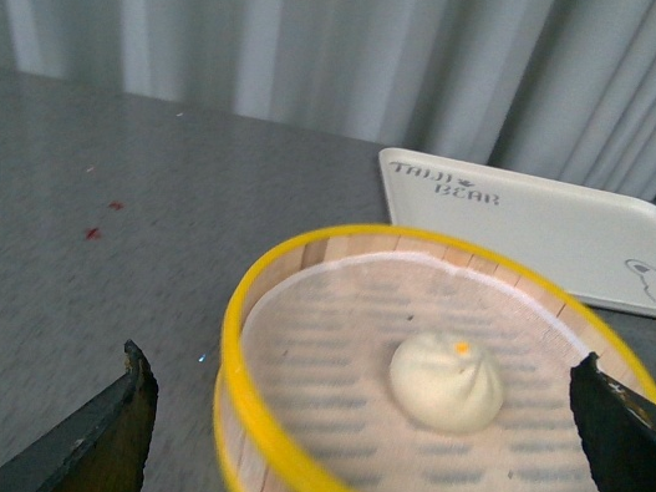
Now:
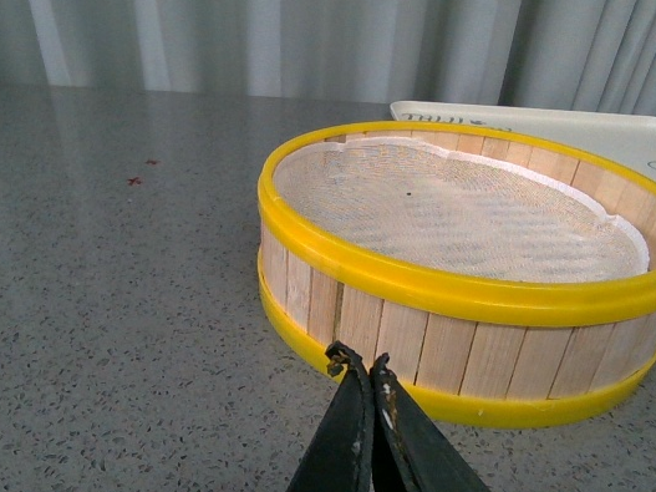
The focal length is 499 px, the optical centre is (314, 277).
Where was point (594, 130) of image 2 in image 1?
[579, 202]
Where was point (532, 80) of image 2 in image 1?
[526, 140]
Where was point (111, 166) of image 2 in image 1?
[70, 207]
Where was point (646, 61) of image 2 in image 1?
[639, 140]
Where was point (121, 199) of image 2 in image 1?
[74, 261]
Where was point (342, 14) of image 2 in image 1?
[342, 45]
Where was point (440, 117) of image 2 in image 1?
[428, 172]
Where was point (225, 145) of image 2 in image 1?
[200, 186]
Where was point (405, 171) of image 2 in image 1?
[384, 277]
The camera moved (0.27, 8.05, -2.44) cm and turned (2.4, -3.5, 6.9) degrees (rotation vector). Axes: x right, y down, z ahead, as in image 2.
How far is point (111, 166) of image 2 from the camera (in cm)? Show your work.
Match in image 1: (70, 207)
Lens distortion: small
Without the rotation = (70, 207) rotated by (-2.4, 3.5, -6.9) degrees = (102, 257)
Shift in y = 257 − 166 = 91 px
Pixels from centre = 257 − 277 = -20 px
Depth = (focal length × move down − pixels from centre × move ahead) / shift = (499 × 8.05 − (-20) × (-2.44)) / 91 = (4016.95 − 48.8) / 91 = 3968.15 / 91 = 43.6 cm
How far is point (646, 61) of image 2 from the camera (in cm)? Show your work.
Match in image 1: (639, 140)
Lens distortion: small
Without the rotation = (639, 140) rotated by (-2.4, 3.5, -6.9) degrees = (661, 116)
Shift in y = 116 − 61 = 55 px
Pixels from centre = 116 − 277 = -161 px
Depth = (focal length × move down − pixels from centre × move ahead) / shift = (499 × 8.05 − (-161) × (-2.44)) / 55 = (4016.95 − 392.84) / 55 = 3624.11 / 55 = 65.9 cm
